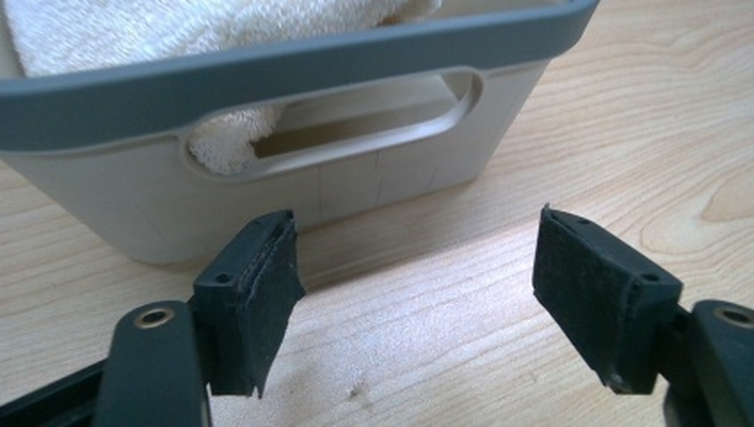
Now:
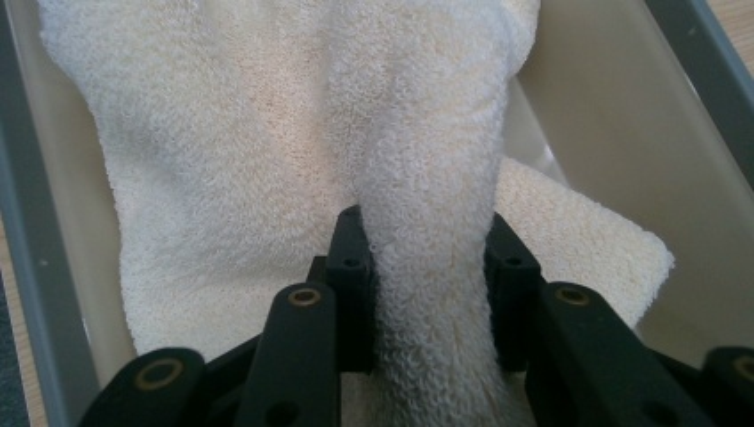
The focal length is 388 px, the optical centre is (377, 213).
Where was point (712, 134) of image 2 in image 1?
out of view
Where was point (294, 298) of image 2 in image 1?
on the gripper
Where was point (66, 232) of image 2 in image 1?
out of view
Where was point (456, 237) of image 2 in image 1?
out of view
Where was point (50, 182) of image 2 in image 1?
out of view
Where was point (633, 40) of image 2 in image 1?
out of view
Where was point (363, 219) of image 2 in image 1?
out of view
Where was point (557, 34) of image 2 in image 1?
out of view
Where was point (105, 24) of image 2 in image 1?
out of view
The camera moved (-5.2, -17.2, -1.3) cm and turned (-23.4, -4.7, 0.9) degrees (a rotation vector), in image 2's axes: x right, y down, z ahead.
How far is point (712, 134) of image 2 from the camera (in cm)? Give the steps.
Match in image 1: out of view, so can't triangulate
Estimated depth ≈ 11.5 cm
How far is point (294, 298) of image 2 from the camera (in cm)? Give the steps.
Match in image 1: it moves with the camera, so can't triangulate
Estimated depth ≈ 7.2 cm
